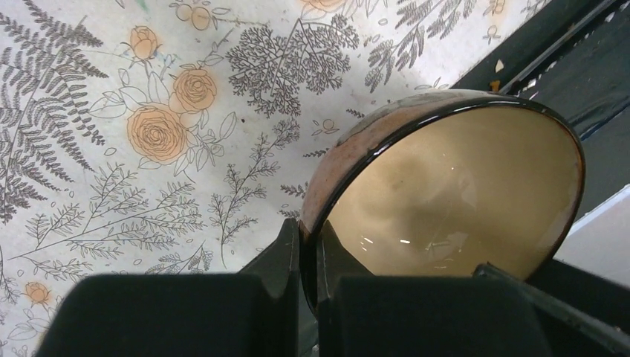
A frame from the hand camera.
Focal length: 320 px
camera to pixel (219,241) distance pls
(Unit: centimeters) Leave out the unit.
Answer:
24.7
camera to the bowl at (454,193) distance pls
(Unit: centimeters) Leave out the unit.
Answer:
17.6
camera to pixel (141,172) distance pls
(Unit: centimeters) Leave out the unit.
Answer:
22.4
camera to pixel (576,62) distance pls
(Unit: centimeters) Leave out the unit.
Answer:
21.0
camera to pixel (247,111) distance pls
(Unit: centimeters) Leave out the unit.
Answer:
21.3
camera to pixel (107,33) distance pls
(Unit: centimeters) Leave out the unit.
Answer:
19.2
